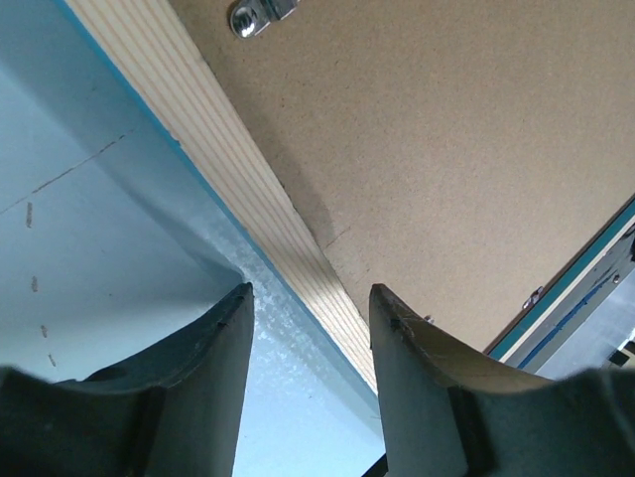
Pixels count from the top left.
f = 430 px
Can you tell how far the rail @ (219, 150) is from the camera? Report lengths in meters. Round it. about 0.11 m
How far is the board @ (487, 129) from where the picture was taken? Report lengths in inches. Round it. about 7 in
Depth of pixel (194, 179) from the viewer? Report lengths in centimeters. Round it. about 12 cm
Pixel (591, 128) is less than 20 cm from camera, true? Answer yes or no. no
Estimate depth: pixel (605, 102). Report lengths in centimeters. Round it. about 25 cm
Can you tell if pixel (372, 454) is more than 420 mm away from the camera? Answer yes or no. no
